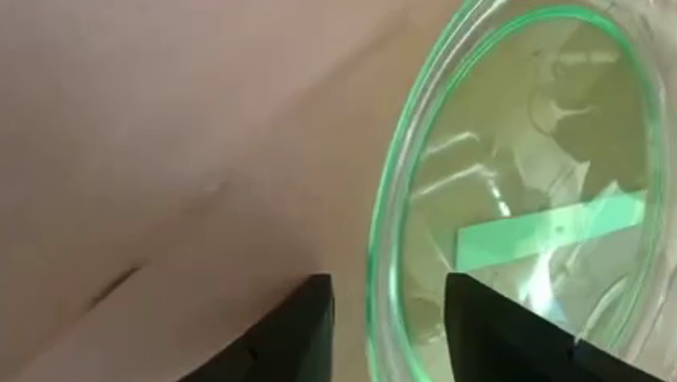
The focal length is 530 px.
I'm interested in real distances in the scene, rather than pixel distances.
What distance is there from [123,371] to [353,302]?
4.4 centimetres

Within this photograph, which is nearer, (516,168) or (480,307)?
(480,307)

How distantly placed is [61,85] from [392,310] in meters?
0.07

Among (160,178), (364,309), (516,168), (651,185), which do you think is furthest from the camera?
(651,185)

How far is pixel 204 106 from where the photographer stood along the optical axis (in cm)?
8.4

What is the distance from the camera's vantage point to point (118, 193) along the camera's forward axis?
0.08 meters

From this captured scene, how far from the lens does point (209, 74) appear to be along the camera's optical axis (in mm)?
83

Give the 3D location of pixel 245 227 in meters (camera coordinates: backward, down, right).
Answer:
(-0.090, 0.006, -0.016)

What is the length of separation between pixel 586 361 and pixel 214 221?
0.06 m

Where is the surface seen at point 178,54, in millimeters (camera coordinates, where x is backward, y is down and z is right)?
(-80, -21, -24)

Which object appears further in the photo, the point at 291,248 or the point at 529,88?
the point at 529,88

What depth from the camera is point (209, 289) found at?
3.47 inches

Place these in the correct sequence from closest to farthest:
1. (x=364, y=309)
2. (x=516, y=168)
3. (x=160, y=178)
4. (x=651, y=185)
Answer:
(x=160, y=178) → (x=364, y=309) → (x=516, y=168) → (x=651, y=185)

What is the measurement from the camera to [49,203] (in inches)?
2.89

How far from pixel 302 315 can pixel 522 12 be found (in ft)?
0.28

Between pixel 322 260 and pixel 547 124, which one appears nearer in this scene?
pixel 322 260

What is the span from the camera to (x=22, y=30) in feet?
0.23

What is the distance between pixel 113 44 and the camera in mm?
75

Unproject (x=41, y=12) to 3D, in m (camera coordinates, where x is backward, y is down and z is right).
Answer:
(-0.070, -0.023, -0.039)

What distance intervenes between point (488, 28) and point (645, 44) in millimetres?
69

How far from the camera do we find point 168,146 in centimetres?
8.2

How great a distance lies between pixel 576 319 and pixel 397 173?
87 mm

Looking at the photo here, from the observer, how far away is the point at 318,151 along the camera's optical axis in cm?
9.6
